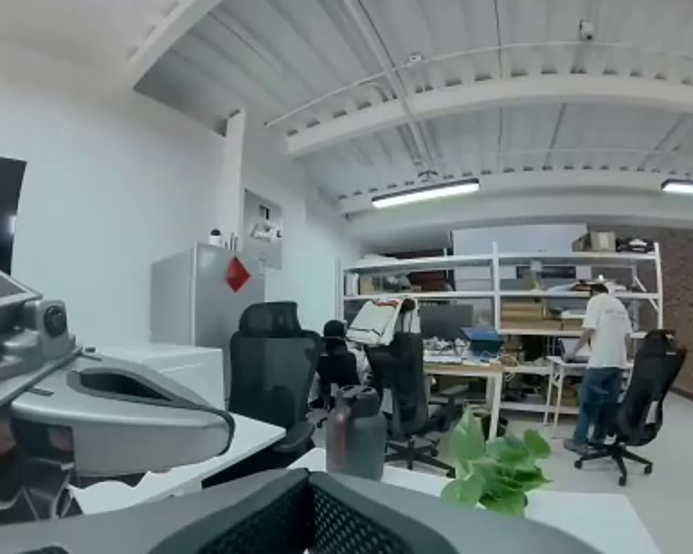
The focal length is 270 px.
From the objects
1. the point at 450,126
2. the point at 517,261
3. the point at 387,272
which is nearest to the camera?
the point at 450,126

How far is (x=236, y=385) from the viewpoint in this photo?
4.031ft

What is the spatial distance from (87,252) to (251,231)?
1.17 metres

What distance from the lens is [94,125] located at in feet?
3.87

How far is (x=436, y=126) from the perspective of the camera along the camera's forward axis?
2.46m

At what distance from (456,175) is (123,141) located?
3333 millimetres

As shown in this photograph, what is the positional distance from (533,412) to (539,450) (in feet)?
10.70

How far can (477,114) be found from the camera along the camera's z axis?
223.5 cm

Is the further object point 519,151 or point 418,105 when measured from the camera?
point 519,151

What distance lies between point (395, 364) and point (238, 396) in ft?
3.06

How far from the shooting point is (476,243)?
478.7 centimetres

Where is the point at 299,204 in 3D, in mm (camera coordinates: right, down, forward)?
(-464, -752, 2774)

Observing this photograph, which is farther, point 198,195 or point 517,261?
point 517,261

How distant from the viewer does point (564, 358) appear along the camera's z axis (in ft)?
7.35

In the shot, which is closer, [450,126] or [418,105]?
[418,105]

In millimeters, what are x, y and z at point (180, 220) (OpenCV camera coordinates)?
(-1143, -440, 1732)

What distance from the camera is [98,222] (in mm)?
1203

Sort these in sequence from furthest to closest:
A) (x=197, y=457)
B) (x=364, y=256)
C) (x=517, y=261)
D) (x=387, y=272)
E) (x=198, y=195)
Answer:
1. (x=364, y=256)
2. (x=387, y=272)
3. (x=517, y=261)
4. (x=198, y=195)
5. (x=197, y=457)

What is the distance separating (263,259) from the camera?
7.236 feet

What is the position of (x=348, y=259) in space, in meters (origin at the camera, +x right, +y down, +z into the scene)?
(0.028, -0.255, 4.066)

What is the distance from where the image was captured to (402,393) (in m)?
1.55

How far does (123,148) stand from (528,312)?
3.80m

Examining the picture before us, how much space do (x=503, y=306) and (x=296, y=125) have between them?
2798 millimetres
